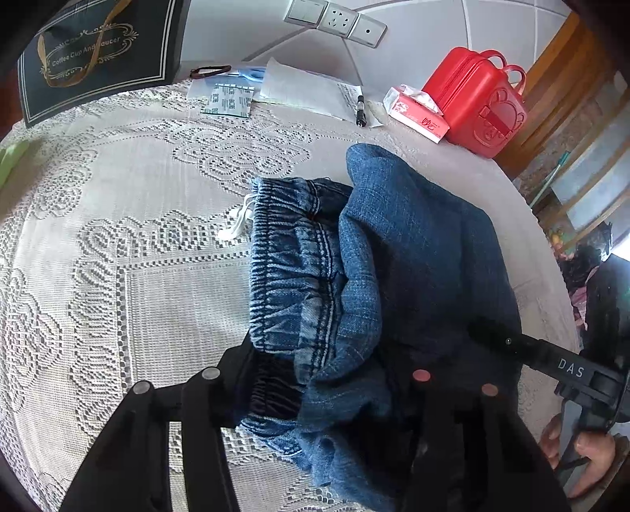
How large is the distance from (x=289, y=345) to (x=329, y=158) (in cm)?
19.4

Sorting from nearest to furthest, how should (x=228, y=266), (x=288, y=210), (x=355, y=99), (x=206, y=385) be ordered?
(x=206, y=385) → (x=288, y=210) → (x=228, y=266) → (x=355, y=99)

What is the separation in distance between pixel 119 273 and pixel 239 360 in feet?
0.32

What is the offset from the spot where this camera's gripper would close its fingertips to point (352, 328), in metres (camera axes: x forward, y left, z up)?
(-0.039, -0.015, 0.010)

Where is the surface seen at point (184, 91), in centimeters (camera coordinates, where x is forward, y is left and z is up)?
(21.0, 16.2, 21.9)

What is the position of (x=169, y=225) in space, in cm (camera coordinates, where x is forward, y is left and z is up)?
(13.6, 9.5, 2.7)

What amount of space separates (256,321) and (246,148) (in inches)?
6.53

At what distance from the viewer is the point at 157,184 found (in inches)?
5.73

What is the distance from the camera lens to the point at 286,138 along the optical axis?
0.715 ft

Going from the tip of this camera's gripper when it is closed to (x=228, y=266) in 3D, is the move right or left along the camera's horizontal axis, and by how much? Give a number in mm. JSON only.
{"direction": "left", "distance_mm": 51}

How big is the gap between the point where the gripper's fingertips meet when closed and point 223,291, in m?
0.06

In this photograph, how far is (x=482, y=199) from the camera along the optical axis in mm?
349

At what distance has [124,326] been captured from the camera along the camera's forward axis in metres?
0.10

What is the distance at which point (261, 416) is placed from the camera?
0.08m

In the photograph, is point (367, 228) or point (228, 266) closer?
point (367, 228)

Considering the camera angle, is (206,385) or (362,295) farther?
(362,295)

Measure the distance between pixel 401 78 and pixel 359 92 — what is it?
0.33 meters

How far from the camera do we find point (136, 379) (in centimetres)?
9.1

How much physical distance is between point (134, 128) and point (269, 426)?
27.2 centimetres

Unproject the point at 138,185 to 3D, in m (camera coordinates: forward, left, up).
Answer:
(0.139, 0.133, 0.061)

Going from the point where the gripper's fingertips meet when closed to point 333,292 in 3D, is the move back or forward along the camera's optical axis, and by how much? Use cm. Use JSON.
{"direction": "back", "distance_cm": 2.9}

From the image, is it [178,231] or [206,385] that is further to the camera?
[178,231]

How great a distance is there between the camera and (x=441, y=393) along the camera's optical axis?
6.1cm

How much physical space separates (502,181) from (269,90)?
2.160 ft

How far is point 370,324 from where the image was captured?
9.3cm

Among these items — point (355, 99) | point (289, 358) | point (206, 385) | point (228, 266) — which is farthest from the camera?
point (355, 99)

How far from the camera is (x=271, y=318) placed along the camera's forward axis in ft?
0.31
